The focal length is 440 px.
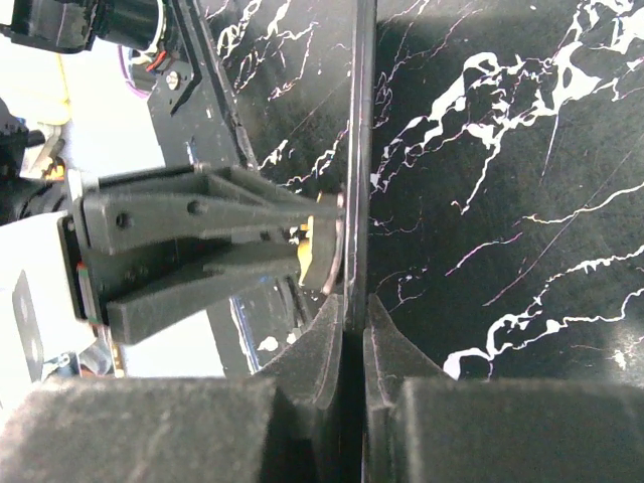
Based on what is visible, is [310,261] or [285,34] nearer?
[310,261]

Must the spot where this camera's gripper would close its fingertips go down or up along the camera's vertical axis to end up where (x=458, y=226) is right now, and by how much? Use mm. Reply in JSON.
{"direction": "up", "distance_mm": 29}

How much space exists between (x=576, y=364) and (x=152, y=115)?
51.3 centimetres

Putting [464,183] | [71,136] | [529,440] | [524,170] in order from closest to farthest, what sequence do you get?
[529,440] < [524,170] < [464,183] < [71,136]

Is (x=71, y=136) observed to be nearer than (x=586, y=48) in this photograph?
No

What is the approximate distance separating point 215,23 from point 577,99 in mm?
353

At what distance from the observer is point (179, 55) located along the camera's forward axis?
1.568ft

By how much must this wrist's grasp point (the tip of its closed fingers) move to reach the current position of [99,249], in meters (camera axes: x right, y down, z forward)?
(-0.103, -0.017, 0.039)

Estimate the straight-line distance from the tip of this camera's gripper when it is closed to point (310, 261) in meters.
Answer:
0.06

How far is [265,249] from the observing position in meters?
0.26

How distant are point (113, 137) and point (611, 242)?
2.065ft

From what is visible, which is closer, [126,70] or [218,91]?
[218,91]

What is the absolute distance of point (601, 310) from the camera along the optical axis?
0.20 metres

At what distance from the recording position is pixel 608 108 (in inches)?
7.65

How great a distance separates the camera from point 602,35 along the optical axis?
0.20m

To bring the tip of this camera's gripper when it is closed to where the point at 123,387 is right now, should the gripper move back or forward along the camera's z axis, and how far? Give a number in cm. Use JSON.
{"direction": "back", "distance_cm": 11.3}

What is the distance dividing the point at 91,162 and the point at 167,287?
58.6 cm

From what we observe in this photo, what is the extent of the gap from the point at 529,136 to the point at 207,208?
16.8 centimetres

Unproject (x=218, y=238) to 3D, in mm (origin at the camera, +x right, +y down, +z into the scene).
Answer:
(-59, -1, 259)

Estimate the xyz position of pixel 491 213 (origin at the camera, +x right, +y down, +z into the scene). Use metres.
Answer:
(0.096, -0.016, 0.239)

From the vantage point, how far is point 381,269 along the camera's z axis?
299mm

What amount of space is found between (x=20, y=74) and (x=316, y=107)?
2.103ft

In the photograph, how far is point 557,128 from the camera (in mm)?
212

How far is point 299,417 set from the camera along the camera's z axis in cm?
4.5

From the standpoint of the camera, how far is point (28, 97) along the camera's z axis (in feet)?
2.42

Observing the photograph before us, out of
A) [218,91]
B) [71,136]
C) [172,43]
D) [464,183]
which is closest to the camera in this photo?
[464,183]

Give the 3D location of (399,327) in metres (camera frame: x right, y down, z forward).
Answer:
(0.053, 0.058, 0.289)
